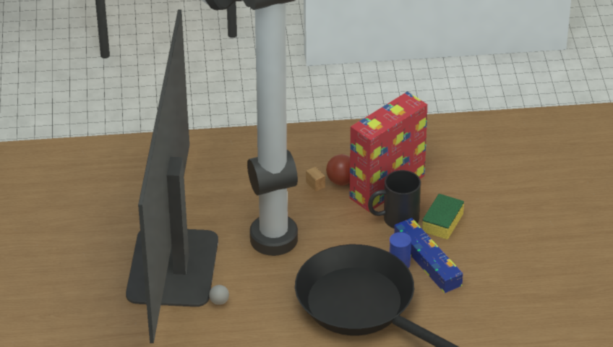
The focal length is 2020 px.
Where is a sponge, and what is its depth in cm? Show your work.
Location: (443, 216)
Edges: (429, 207), (456, 224)
Apparent span = sqrt((456 - 429)**2 + (224 - 207)**2) = 32 px
Real span ~ 6.7 cm
Distance from the camera = focal length * real span / apparent span = 2020 * 6.7 / 32 = 422.9 cm
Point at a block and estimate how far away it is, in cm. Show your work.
Location: (315, 178)
Edges: (307, 170), (324, 187)
Apparent span = sqrt((324 - 307)**2 + (187 - 170)**2) = 24 px
Real span ~ 5.1 cm
Distance from the camera = focal length * real span / apparent span = 2020 * 5.1 / 24 = 429.2 cm
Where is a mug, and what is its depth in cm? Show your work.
Location: (399, 198)
Edges: (394, 171), (394, 226)
Apparent span = 226 - 171 = 55 px
Real span ~ 11.5 cm
Distance from the camera = focal length * real span / apparent span = 2020 * 11.5 / 55 = 422.4 cm
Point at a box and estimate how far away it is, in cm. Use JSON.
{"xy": [387, 147], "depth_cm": 419.4}
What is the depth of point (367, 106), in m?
5.708
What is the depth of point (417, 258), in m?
4.146
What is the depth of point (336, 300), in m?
4.072
